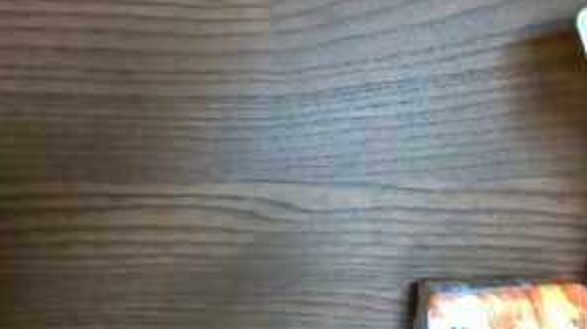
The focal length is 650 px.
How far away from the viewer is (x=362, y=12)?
30.7 cm

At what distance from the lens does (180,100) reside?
30.0 cm

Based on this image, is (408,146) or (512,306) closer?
(512,306)

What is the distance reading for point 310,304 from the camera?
305 millimetres

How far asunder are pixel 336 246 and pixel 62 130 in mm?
136

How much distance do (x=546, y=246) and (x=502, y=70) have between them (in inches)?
3.49

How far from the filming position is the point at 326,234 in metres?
0.306

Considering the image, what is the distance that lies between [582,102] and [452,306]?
0.121m

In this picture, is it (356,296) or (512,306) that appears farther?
(356,296)

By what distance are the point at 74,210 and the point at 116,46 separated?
0.077 m

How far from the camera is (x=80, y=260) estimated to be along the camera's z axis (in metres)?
0.296

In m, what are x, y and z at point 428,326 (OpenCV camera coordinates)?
(0.060, 0.072, 0.285)

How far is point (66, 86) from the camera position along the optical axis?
29.5 cm

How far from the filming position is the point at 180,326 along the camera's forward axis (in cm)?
30.0

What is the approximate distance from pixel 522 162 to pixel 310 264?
114 millimetres

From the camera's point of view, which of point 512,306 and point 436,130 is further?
point 436,130

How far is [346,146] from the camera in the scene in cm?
30.6

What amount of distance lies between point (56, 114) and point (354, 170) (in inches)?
5.44

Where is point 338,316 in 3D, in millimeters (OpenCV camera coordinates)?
(22, 72, 306)

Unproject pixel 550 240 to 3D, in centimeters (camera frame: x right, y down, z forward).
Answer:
(12.6, 3.8, 31.5)

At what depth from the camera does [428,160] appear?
31.0 cm
